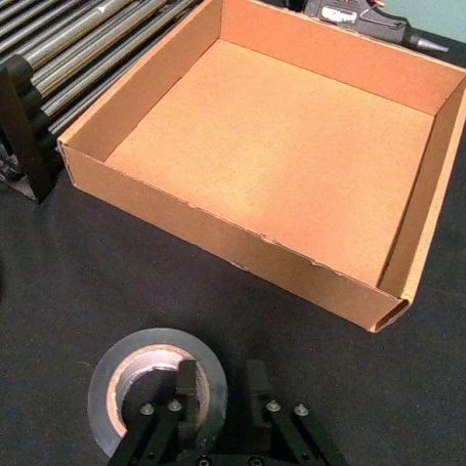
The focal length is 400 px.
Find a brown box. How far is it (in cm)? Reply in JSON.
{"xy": [281, 138], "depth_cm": 28.5}
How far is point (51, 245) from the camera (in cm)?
23.3
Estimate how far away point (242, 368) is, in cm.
20.0
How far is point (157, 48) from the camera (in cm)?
27.0
